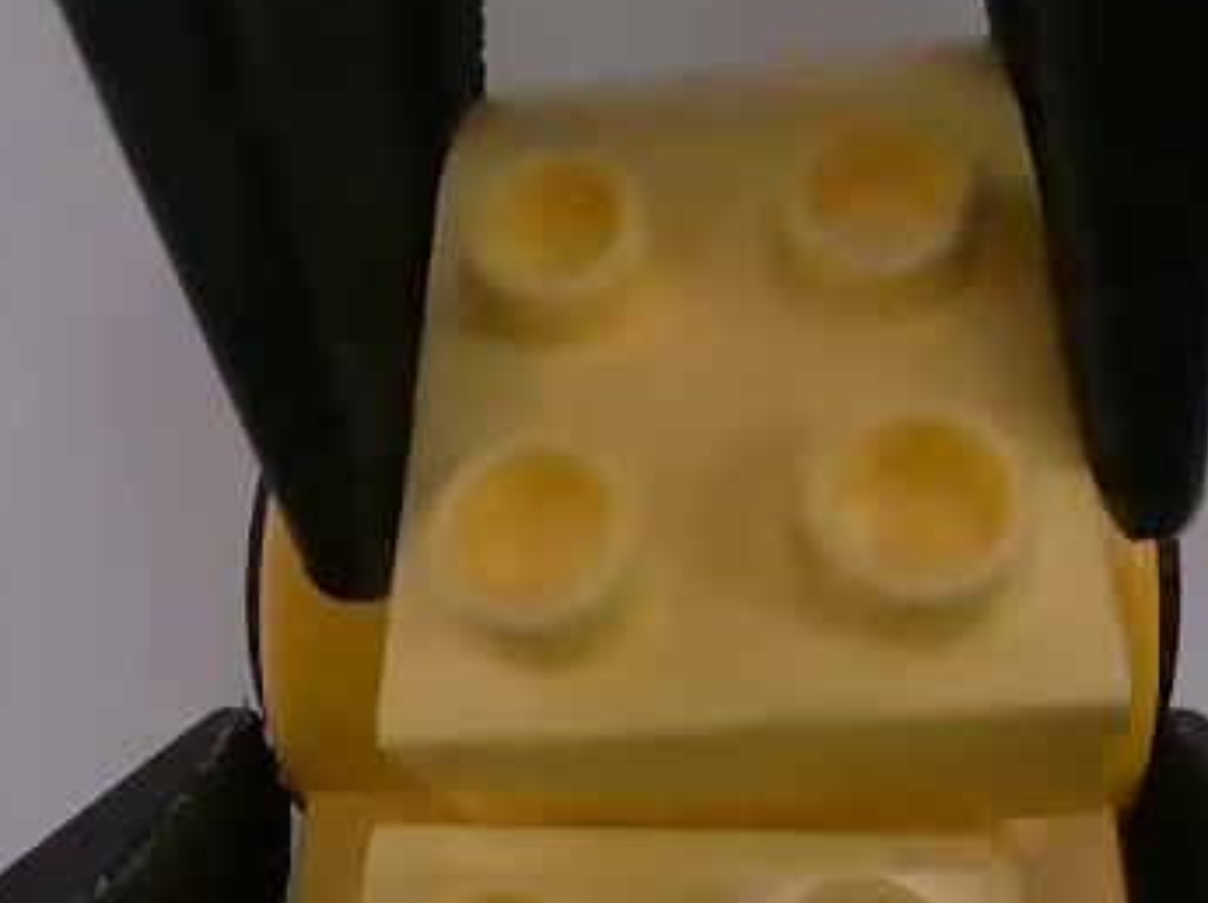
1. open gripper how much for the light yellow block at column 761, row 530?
33mm
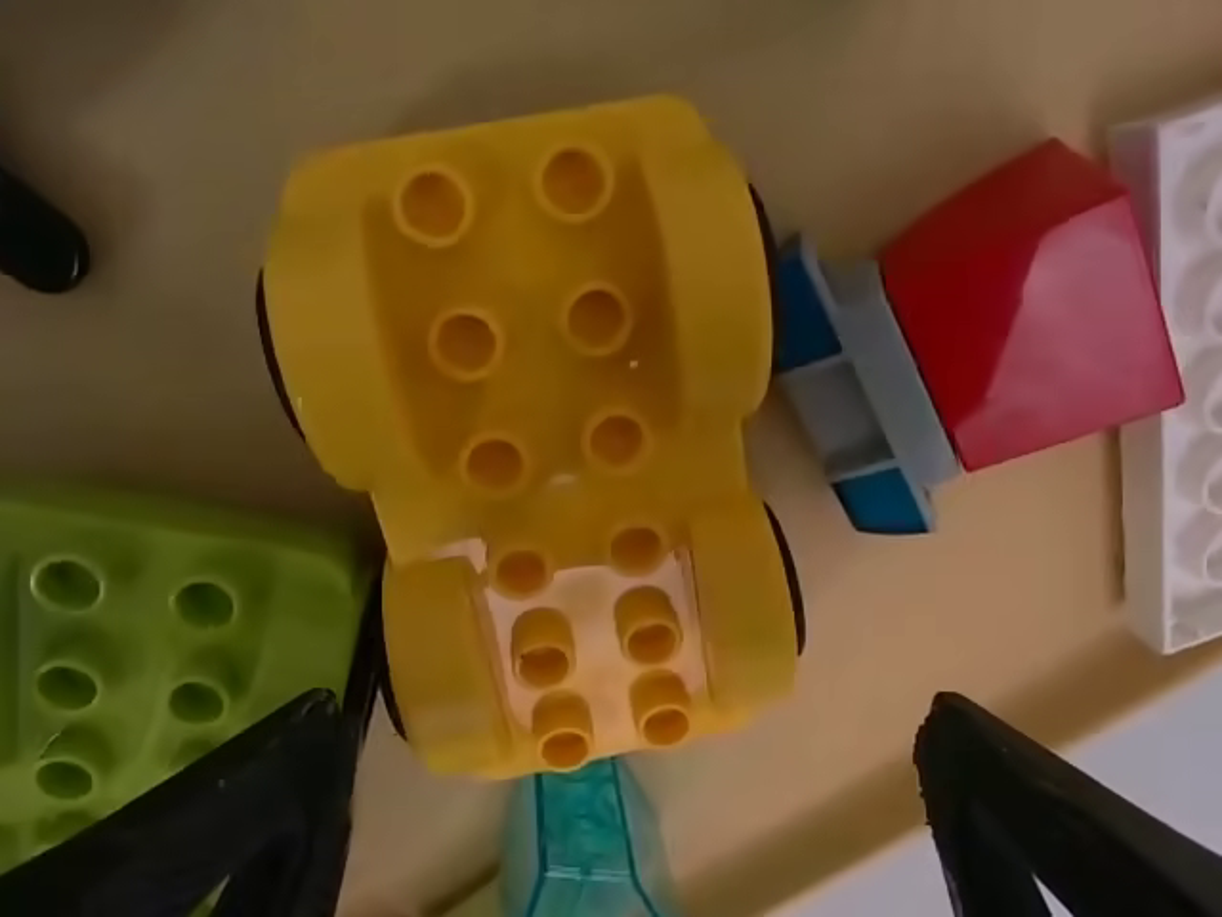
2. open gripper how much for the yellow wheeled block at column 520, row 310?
52mm
